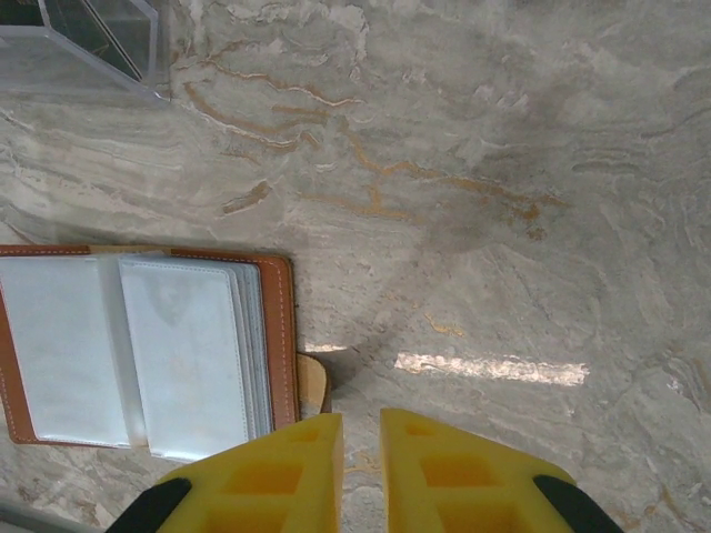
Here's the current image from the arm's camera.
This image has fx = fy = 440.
Estimate how far the leather cover near column 274, row 269 sits to the left or right of the gripper tips.
A: 32mm to the left
B: 32mm to the right
Answer: A
What's the depth of the leather cover near column 274, row 269 in this frame?
A: 248mm
B: 168mm
Answer: B
